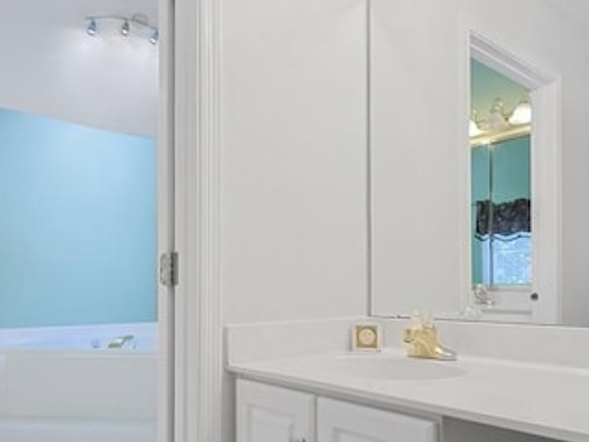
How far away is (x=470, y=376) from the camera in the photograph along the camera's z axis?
1.20 metres

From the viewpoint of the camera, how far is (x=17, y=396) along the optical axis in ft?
11.7

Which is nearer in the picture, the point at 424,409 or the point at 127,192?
the point at 424,409

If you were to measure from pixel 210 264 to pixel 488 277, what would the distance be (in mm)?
812

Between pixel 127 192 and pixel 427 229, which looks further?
pixel 127 192

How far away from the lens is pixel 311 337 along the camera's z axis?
1.55 metres

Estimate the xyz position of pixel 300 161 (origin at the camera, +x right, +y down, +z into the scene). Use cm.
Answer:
(2, -17, 162)

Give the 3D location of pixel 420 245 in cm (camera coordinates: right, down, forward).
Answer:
(41, 9, 172)

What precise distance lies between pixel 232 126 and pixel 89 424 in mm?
2683

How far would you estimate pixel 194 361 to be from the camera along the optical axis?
136cm

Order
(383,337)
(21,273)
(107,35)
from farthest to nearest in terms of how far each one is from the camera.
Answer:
(21,273) → (107,35) → (383,337)

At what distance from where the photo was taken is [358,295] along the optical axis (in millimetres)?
1713

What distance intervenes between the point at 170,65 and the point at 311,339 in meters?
0.87

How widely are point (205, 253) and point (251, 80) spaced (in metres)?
0.51

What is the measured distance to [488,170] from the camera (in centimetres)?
158

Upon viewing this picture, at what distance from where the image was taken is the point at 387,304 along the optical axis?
5.61ft

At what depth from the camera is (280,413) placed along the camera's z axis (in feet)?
3.94

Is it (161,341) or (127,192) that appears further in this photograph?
(127,192)

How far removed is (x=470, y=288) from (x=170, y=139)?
3.21 ft

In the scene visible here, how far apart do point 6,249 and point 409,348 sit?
3.58 metres

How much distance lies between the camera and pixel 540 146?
1.45 m

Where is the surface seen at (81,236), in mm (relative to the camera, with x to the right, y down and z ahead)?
(-1747, 150, 4463)

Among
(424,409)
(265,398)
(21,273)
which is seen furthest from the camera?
(21,273)
